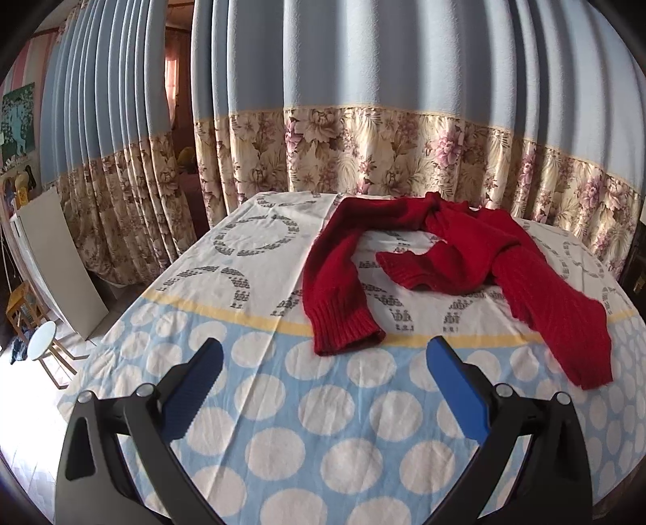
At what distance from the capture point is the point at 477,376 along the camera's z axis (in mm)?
73

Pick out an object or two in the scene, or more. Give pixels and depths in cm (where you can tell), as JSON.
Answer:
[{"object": "white board", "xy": [61, 259]}, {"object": "table", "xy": [323, 403], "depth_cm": 19.3}, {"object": "small stool", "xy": [44, 343]}, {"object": "floral band", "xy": [363, 153]}, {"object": "red knitted sweater", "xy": [464, 250], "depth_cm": 35.5}]

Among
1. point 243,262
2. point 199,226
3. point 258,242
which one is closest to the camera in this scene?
point 243,262

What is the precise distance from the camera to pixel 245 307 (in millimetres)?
298

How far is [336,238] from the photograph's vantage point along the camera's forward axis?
38.1 centimetres

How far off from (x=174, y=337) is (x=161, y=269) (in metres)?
1.178

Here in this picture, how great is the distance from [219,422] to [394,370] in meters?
0.170

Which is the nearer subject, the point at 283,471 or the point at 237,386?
the point at 283,471

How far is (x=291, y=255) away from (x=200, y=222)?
100.2 cm

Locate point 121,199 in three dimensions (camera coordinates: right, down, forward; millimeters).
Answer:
(-1132, -372, 1007)

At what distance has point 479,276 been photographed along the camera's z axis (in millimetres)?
307

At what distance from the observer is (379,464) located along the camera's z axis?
143 mm

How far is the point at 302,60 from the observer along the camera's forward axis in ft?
1.867

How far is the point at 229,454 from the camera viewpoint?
0.148 m

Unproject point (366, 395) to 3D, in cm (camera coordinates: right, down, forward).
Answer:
(3.8, 11.6, 19.8)

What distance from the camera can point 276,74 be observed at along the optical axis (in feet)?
2.032

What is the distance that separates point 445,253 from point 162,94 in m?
1.197

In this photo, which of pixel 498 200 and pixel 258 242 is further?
pixel 498 200
